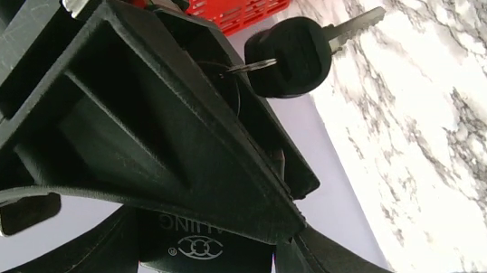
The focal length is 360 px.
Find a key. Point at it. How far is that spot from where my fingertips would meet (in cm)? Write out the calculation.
Where the fingertips would meet: at (208, 208), depth ≈ 14.9 cm
Key: at (303, 46), depth ≈ 13.1 cm
Ahead = object depth - fingertip depth = 13.1 - 14.9 = -1.8 cm
Right of the fingertips ≈ 3.6 cm
Down from the fingertips ≈ -6.2 cm
Distance = √(ahead² + right² + down²) = √((-1.8)² + 3.6² + (-6.2)²) = 7.4 cm
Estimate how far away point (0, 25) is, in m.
0.12
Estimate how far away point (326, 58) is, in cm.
13.0
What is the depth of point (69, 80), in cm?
10.1
